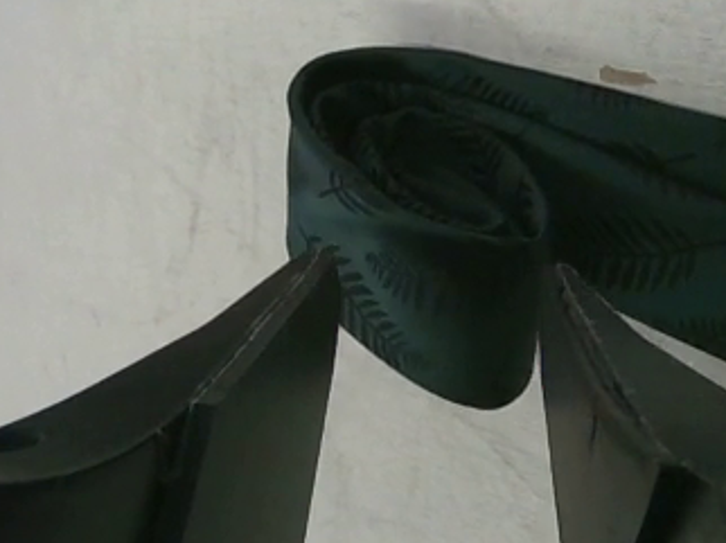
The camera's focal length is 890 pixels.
the point at (510, 318) depth (from camera) (centimetres) = 16.7
the point at (474, 149) depth (from camera) (centimetres) = 18.9
the point at (89, 424) depth (from camera) (centimetres) = 8.4
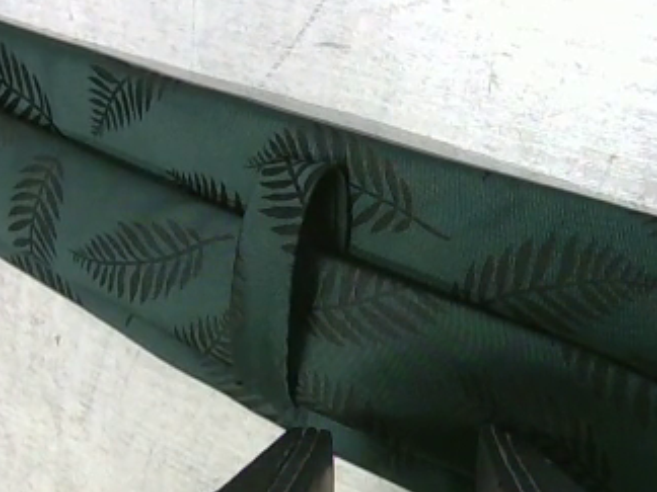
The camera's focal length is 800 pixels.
the point at (388, 231) depth (from camera) (centimetres) = 15.0
the point at (157, 175) depth (from camera) (centimetres) = 17.9
the point at (347, 162) depth (from camera) (centimetres) = 15.2
